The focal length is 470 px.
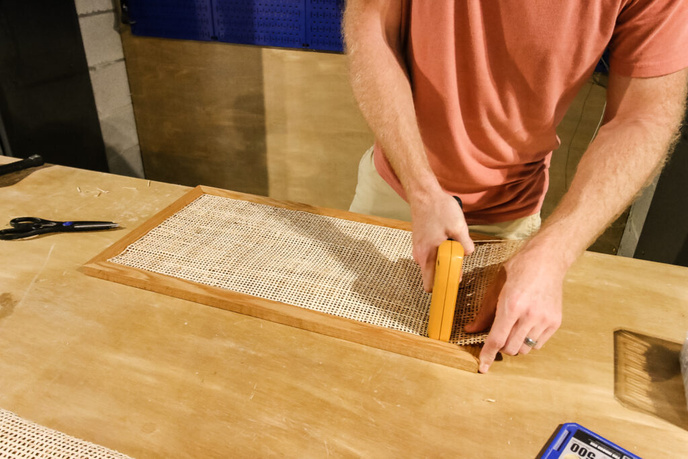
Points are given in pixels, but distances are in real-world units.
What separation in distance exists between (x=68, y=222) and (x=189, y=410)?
2.09ft

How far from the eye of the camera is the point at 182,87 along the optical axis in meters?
2.61

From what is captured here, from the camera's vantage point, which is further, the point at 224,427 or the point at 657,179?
the point at 657,179

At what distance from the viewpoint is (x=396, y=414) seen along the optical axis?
0.64 meters

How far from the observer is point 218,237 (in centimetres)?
100

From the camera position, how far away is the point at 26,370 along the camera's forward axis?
2.24ft

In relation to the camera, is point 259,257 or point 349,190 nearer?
point 259,257

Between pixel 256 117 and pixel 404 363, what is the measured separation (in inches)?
82.1

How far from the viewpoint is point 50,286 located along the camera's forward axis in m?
0.86

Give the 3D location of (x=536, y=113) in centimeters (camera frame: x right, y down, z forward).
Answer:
(43, -26, 105)

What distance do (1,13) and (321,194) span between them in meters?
1.62

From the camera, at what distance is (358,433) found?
24.0 inches

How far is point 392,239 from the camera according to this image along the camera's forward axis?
103 centimetres

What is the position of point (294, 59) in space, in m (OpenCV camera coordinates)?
(-0.25, -0.85, 2.36)

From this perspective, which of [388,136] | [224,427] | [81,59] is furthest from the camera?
[81,59]

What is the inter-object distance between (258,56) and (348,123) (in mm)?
576

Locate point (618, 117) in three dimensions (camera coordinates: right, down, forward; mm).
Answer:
(541, -220, 926)

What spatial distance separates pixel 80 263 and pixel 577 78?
109cm

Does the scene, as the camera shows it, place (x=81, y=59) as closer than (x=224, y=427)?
No

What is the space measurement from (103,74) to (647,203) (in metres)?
2.72

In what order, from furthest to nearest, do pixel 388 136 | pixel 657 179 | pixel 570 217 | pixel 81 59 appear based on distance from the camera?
pixel 81 59, pixel 657 179, pixel 388 136, pixel 570 217

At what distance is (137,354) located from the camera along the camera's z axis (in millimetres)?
720

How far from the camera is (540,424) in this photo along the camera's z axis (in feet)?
2.08
